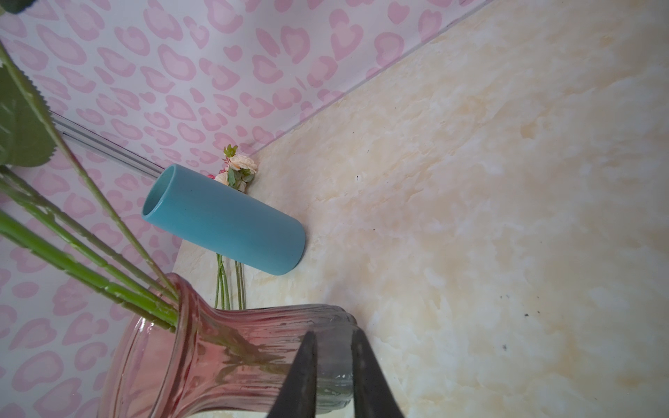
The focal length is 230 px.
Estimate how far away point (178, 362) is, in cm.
12.2
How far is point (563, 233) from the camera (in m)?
0.21
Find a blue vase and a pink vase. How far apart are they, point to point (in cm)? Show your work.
Blue vase: pixel (193, 206), depth ~ 27.2 cm
Pink vase: pixel (219, 364), depth ~ 14.9 cm
Offset across the image ~ 13.1 cm
Depth offset = 27.2 - 14.9 = 12.3 cm
Straight-line distance = sqrt(offset across the image**2 + depth offset**2) = sqrt(13.1**2 + 12.3**2) = 18.0 cm
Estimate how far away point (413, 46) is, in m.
0.45
